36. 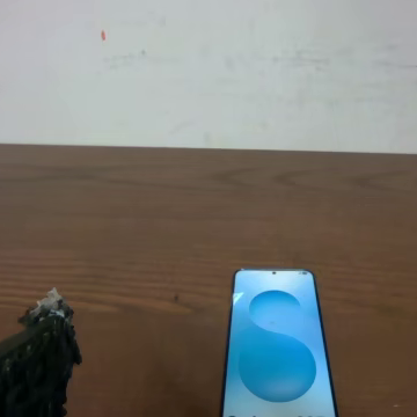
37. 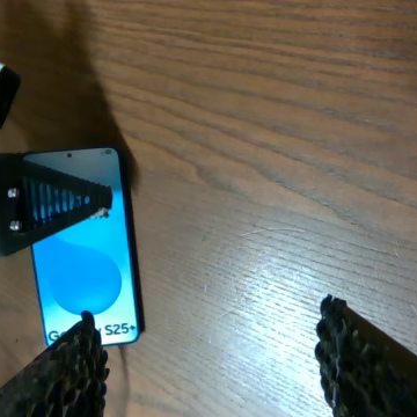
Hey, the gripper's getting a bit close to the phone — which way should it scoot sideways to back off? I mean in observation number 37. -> right
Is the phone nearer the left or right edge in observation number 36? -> right
